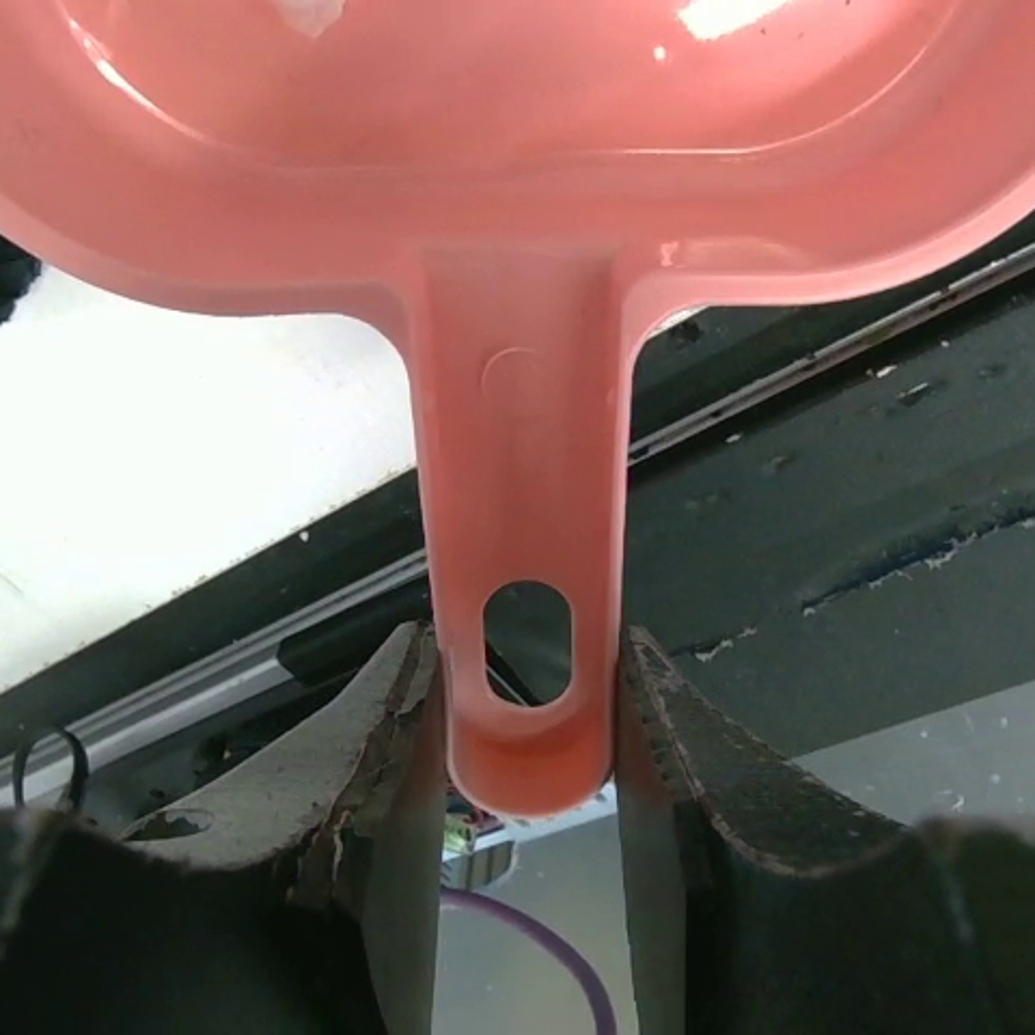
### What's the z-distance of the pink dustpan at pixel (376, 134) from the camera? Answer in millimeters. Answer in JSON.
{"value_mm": 133}

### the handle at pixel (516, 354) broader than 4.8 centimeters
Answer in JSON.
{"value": false}

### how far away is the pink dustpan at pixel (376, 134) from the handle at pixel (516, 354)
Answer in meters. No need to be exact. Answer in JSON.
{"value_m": 0.04}

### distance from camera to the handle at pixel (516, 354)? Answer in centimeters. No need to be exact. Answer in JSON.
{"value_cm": 12}

